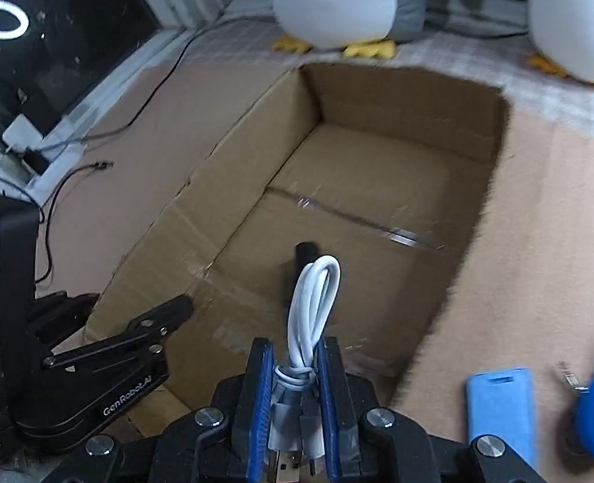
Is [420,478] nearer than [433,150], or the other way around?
[420,478]

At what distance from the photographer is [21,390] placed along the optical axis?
10.5 centimetres

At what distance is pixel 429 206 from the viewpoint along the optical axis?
221mm

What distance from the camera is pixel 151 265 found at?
0.217 meters

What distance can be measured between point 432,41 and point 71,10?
550 mm

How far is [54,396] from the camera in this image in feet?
0.384

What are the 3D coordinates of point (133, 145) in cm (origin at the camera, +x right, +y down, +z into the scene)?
(-19.9, -11.9, 39.7)

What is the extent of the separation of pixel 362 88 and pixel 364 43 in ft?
0.476

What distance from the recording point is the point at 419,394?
6.76 inches

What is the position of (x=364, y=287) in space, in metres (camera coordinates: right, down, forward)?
(0.040, 0.027, 0.209)

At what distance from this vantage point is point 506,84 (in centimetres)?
27.1

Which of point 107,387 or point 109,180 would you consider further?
point 109,180

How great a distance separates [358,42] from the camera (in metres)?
0.343

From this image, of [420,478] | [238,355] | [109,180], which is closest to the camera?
[420,478]

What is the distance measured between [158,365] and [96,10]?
1.992 ft

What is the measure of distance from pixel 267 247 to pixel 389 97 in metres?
0.140

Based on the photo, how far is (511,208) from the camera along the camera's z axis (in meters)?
0.208
